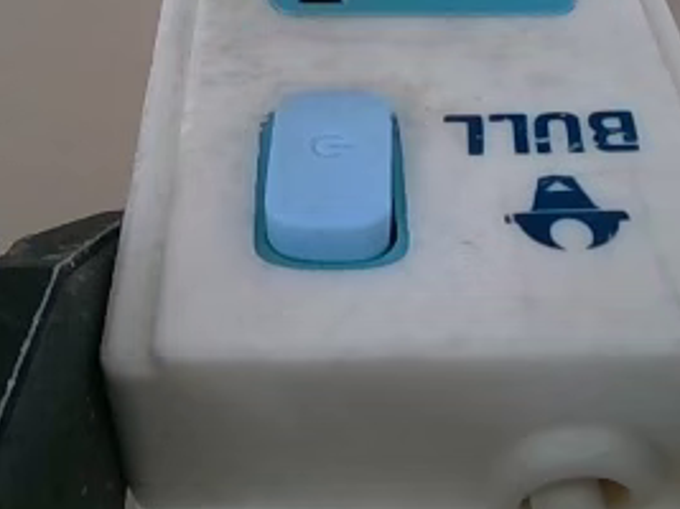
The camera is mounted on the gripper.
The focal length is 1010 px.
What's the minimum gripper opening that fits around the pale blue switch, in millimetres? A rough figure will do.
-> 10 millimetres
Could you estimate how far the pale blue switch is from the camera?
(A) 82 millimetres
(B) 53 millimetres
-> (A) 82 millimetres
